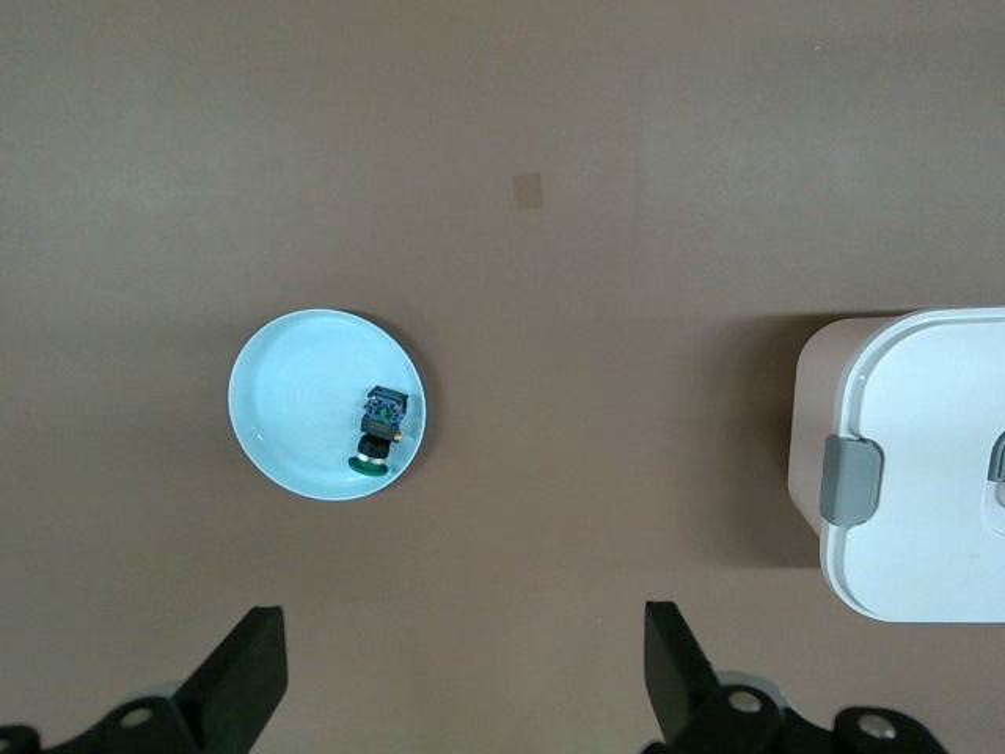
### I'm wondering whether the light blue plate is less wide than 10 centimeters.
No

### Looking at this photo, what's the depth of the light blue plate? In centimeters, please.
57.5

